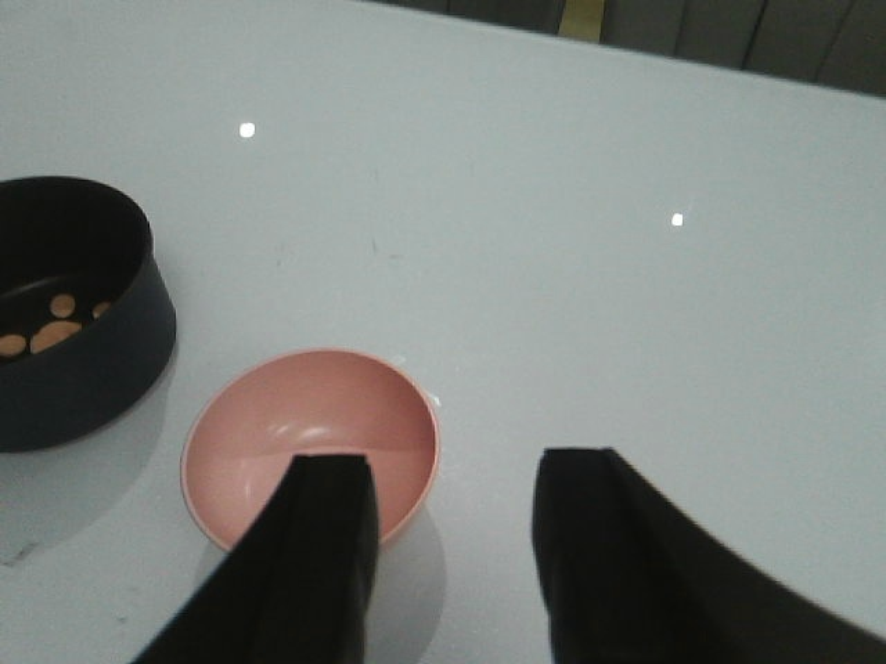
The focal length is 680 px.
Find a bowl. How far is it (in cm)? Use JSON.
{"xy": [324, 400], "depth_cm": 40.5}
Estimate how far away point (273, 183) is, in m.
0.608
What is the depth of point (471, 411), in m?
0.444
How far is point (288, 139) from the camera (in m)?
0.655
